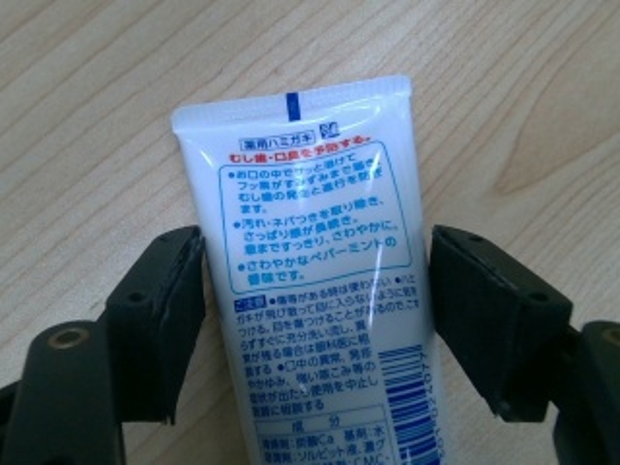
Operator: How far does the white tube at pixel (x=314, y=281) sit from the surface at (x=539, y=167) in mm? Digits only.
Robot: 78
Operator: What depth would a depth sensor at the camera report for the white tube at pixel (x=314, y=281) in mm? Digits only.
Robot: 84
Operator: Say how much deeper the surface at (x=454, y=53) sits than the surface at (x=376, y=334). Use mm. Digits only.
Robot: 38
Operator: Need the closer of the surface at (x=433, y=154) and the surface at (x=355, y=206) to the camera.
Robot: surface at (x=355, y=206)
